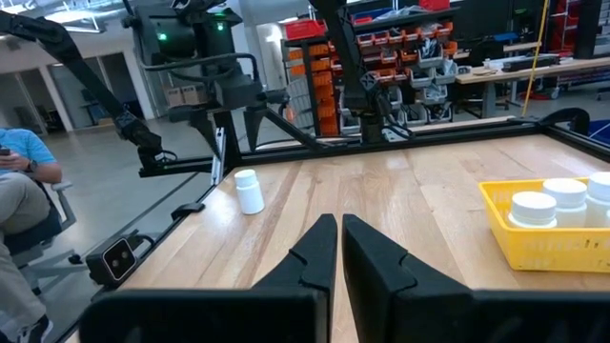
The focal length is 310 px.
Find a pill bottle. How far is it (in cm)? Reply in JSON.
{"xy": [246, 181], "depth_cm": 52.3}
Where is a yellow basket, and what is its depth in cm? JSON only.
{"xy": [570, 249], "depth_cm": 29.3}
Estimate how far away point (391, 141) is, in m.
0.738
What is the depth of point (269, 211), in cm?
54.1
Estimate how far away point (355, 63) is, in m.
0.647
